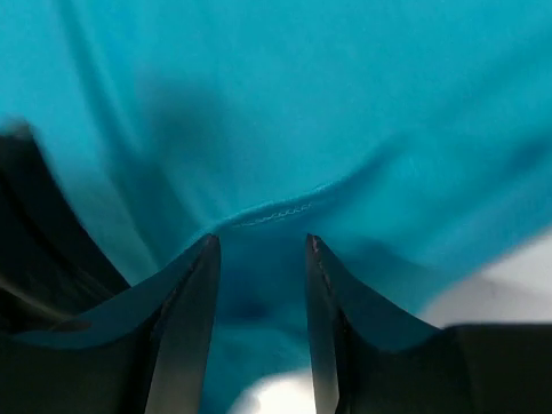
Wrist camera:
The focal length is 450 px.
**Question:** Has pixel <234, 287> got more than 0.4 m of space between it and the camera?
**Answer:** no

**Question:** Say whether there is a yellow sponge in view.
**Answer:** No, there is no yellow sponge in view.

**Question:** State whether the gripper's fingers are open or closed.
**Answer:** Open

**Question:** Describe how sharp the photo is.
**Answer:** The photo is mostly soft and blurry, with little fine detail visible.

